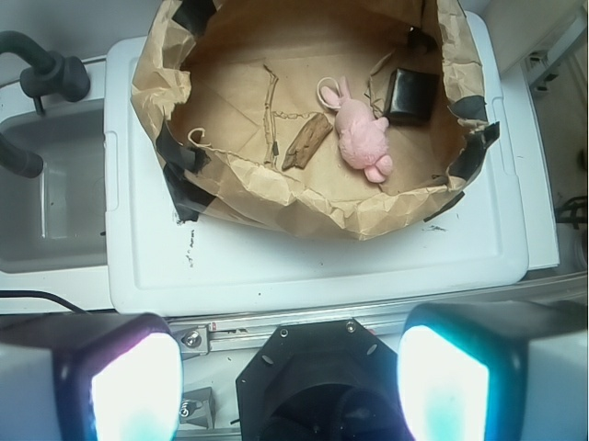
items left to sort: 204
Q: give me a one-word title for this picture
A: clutter
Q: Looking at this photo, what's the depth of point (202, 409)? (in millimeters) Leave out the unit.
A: 283
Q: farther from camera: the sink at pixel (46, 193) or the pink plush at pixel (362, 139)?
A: sink
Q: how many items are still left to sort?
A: there are 204 items left to sort.
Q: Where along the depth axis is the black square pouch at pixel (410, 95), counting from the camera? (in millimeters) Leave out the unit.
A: 284
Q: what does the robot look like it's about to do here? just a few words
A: pick something from the container
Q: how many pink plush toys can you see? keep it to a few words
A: just one
